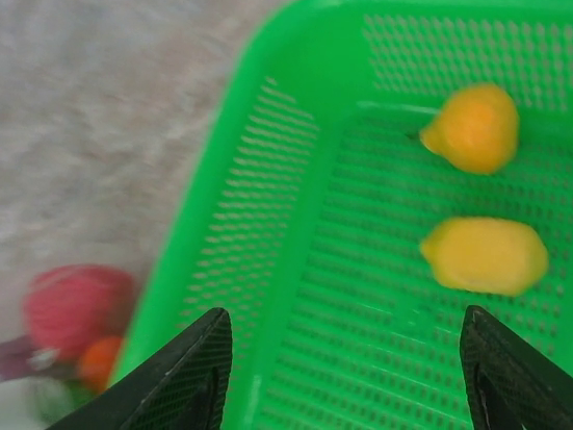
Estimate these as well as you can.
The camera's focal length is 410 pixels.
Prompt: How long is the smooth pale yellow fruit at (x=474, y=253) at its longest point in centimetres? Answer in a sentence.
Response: Judging from the image, the smooth pale yellow fruit at (x=474, y=253) is about 7.2 cm long.

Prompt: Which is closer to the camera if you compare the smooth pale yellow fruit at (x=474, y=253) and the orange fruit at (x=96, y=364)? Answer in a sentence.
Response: In the depth comparison of the smooth pale yellow fruit at (x=474, y=253) and the orange fruit at (x=96, y=364), the closer one is the smooth pale yellow fruit.

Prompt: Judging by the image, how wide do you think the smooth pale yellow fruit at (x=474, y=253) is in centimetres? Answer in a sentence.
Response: The true width of the smooth pale yellow fruit at (x=474, y=253) is 4.3 cm.

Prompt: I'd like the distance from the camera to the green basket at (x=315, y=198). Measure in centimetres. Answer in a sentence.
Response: The distance between the camera and the green basket at (x=315, y=198) comes out to 31.1 cm.

